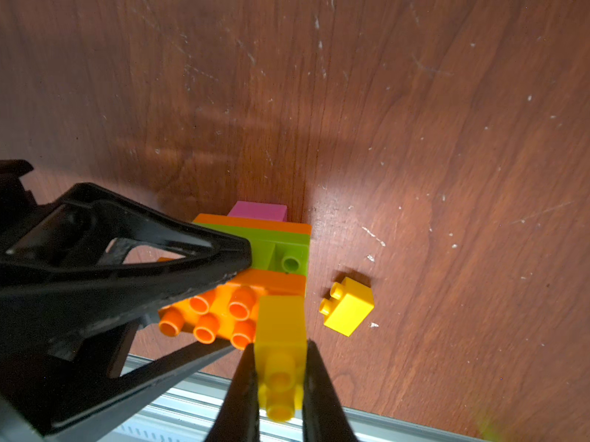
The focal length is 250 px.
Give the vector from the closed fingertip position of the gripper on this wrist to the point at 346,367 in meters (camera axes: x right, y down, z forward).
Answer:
(0.045, 0.062, 0.110)

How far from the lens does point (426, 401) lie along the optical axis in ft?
0.703

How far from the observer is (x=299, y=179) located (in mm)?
134

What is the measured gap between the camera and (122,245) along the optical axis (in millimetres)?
115

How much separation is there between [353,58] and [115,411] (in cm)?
17.1

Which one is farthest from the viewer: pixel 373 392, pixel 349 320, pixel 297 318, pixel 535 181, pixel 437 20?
pixel 373 392

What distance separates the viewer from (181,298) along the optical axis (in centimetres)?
9.3

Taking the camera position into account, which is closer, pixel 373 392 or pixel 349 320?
pixel 349 320

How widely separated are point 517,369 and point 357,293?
0.438ft

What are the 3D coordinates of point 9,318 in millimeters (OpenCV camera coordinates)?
(-81, 26, 67)

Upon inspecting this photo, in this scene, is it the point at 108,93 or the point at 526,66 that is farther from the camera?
the point at 108,93

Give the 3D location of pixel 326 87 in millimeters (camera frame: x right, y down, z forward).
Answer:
(14, -57, 113)

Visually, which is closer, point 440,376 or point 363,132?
point 363,132

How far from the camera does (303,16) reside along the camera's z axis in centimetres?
10.2

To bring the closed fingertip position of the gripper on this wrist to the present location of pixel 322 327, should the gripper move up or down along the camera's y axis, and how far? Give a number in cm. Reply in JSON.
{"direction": "down", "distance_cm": 2.4}

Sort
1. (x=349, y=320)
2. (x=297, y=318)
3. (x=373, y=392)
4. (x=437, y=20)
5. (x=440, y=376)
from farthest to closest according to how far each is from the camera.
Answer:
(x=373, y=392) > (x=440, y=376) > (x=349, y=320) > (x=437, y=20) > (x=297, y=318)

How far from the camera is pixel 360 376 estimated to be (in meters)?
0.209

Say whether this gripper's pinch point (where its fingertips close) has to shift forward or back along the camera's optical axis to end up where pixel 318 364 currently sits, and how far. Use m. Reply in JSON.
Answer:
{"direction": "back", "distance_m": 0.027}

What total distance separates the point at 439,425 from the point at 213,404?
21.6 cm

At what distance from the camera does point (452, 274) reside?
151 millimetres

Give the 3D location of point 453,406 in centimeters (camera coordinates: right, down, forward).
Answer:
(12.9, 14.2, 21.3)

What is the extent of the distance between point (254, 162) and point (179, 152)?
0.142 feet

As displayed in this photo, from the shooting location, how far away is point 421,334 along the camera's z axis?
0.178 m

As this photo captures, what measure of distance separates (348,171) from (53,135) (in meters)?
0.171

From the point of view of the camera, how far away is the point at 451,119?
11.4cm

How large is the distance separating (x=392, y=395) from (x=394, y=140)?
201mm

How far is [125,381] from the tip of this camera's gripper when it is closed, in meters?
0.071
